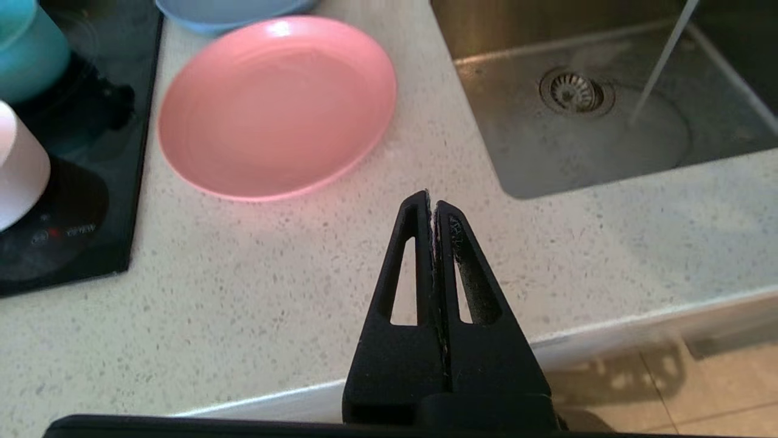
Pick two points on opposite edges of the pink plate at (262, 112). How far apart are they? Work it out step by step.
True size ≈ 21.0 cm
Edge pixels: (158, 138), (396, 80)
Apparent size = √((396 - 158)² + (138 - 80)²) = 245 px
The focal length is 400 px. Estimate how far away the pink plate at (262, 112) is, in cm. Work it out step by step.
Distance from the camera = focal length · true size / apparent size = 400 · 21.0 / 245 = 34.3 cm
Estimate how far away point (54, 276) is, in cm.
30.2
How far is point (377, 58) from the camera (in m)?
0.362
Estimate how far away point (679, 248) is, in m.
0.269
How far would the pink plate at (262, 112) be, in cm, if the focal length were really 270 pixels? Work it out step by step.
Distance from the camera = focal length · true size / apparent size = 270 · 21.0 / 245 = 23.1 cm
